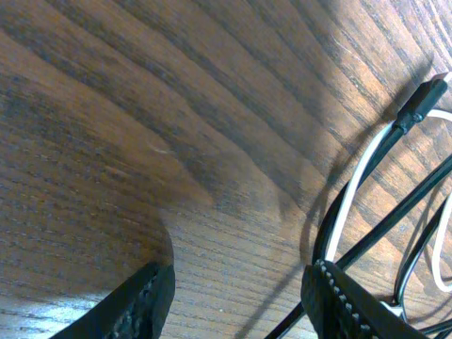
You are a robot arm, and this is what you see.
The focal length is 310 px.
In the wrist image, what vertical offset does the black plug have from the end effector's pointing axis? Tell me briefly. Around 0.046 metres up, I think.
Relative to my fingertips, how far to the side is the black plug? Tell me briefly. That's 0.075 metres right.
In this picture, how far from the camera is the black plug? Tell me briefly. Depth: 0.119 metres.
